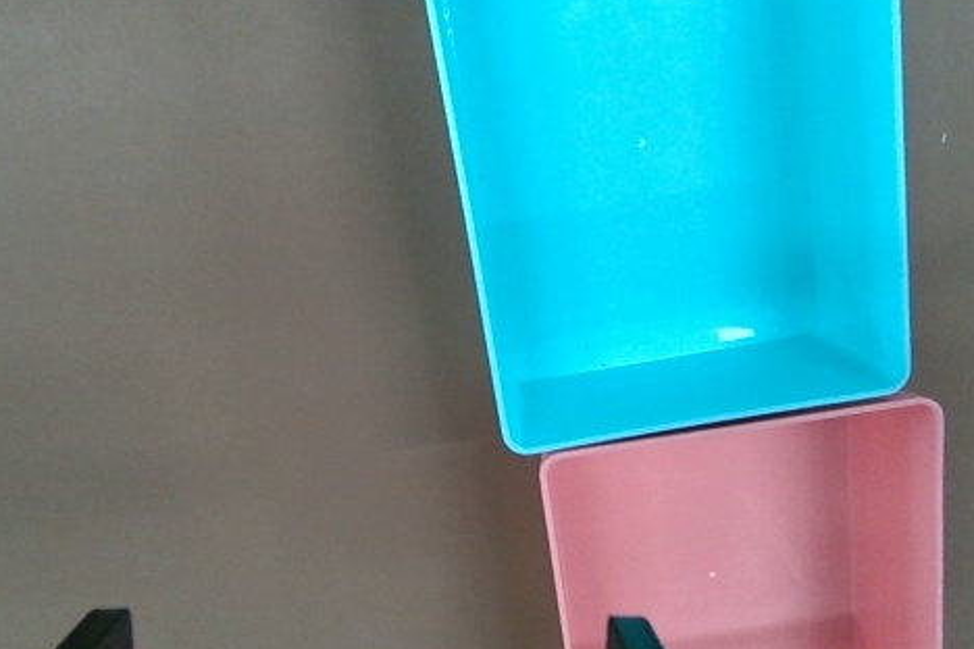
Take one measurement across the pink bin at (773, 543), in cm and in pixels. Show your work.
Physical size ~ 25.7 cm
Edge pixels: (565, 635), (940, 581)
Size in pixels = sqrt((940 - 565)**2 + (635 - 581)**2) = 379 px
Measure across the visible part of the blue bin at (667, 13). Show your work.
Physical size ~ 25.7 cm
Edge pixels: (456, 163), (899, 91)
Size in pixels = sqrt((899 - 456)**2 + (163 - 91)**2) = 449 px
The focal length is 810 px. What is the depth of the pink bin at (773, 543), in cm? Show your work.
Distance = focal length * physical size / size in pixels = 810 * 25.7 / 379 = 54.9 cm
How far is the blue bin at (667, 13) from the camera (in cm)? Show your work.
Distance = focal length * physical size / size in pixels = 810 * 25.7 / 449 = 46.4 cm
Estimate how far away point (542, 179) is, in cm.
54.0
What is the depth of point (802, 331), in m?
0.561
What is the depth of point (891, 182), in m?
0.442
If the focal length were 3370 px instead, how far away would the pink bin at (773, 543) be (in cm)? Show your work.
Distance = focal length * physical size / size in pixels = 3370 * 25.7 / 379 = 228.5 cm
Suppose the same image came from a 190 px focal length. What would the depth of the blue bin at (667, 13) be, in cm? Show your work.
Distance = focal length * physical size / size in pixels = 190 * 25.7 / 449 = 10.9 cm
